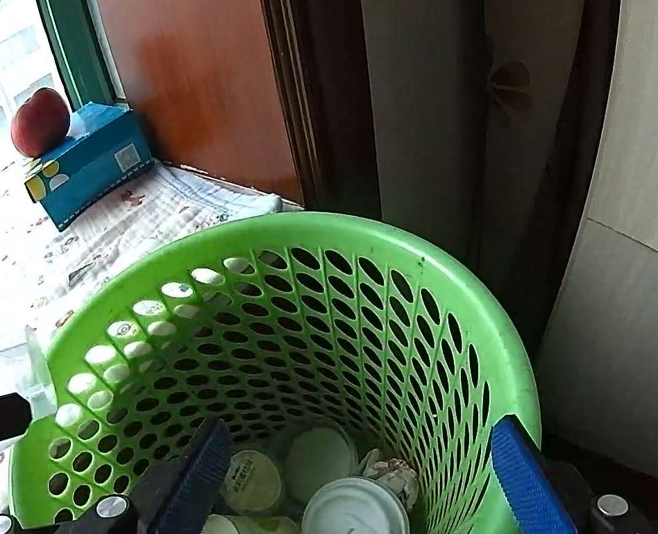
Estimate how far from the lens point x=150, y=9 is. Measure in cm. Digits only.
33.9
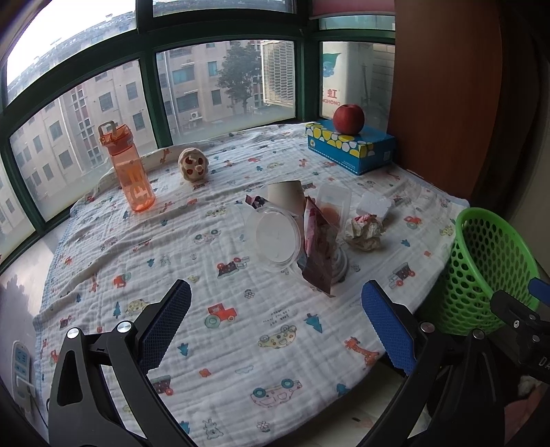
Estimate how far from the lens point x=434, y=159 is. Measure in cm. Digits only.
42.7
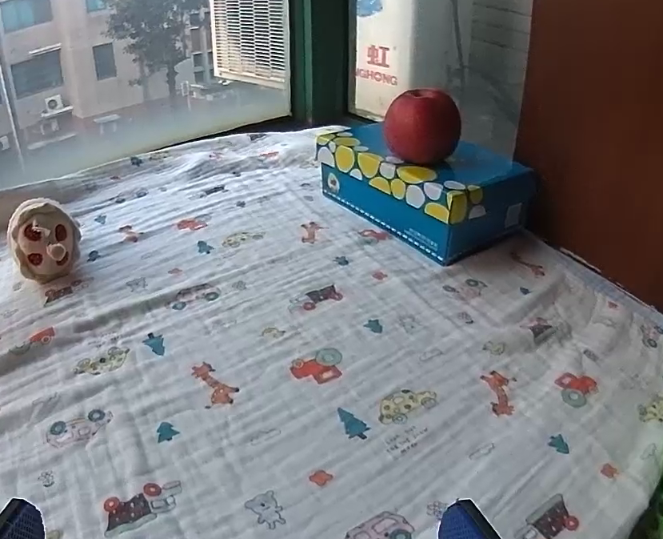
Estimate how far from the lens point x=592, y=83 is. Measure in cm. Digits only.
46.4
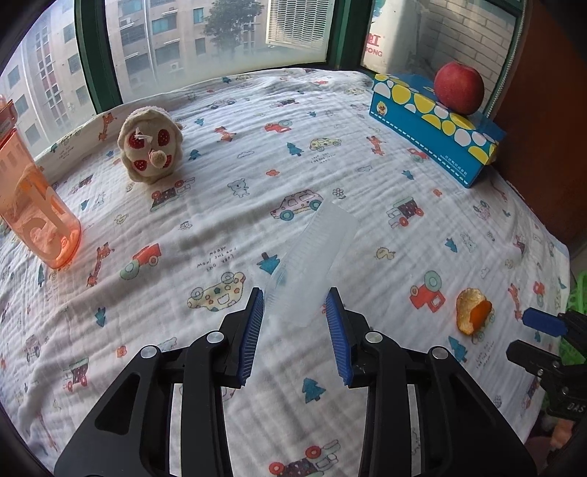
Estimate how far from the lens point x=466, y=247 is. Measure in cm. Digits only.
20.4
